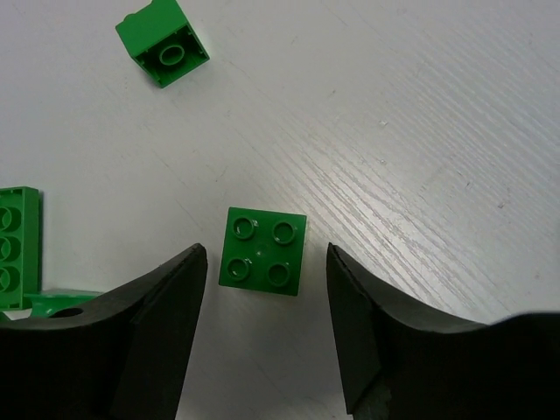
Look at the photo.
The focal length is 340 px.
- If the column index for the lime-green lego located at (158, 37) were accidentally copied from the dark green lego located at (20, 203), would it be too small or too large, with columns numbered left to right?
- too small
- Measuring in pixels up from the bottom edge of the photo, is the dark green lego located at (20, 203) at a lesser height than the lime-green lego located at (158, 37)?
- yes
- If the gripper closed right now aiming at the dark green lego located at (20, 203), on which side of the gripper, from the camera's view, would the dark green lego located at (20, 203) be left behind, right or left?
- left
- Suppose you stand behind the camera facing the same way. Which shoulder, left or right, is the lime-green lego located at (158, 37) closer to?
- left
